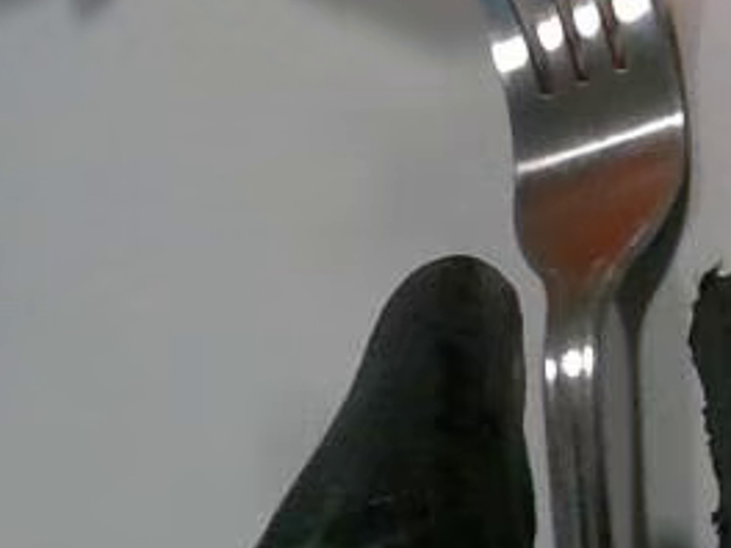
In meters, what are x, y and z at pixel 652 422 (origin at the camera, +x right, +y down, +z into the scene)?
(0.034, 0.017, 0.128)

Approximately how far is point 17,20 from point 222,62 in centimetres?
7.9

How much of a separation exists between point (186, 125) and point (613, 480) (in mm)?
109

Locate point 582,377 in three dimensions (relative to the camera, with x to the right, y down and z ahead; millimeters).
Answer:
(25, 12, 128)

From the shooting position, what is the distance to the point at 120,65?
0.737ft

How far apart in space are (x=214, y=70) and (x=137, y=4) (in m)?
0.04

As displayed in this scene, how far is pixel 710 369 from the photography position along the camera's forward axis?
89 mm

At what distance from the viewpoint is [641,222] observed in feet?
0.43

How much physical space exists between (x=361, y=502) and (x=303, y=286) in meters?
0.10

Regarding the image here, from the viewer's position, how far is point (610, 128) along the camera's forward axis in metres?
0.14

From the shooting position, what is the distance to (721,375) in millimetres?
85

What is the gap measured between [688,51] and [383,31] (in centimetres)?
5.3

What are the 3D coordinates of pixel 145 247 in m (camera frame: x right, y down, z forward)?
(-0.037, -0.005, 0.201)

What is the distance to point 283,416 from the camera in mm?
166

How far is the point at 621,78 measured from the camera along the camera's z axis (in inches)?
5.57

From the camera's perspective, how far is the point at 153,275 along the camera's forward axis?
0.645ft

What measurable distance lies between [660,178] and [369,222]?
0.05m

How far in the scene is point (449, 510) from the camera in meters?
0.07
